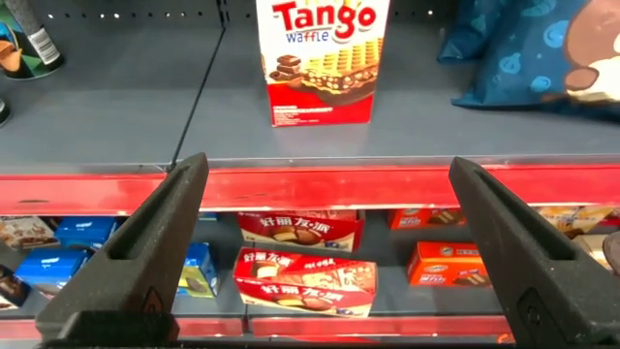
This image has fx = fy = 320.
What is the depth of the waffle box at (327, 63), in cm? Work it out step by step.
Physical size ≈ 9.6 cm
Opposite edges: (262, 63), (380, 63)
Apparent size = 380 − 262 = 118 px
Distance = focal length × physical size ÷ apparent size = 320 × 9.6 ÷ 118 = 26.0 cm
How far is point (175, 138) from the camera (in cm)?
29.5
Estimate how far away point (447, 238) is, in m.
0.651
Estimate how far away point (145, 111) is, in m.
0.323
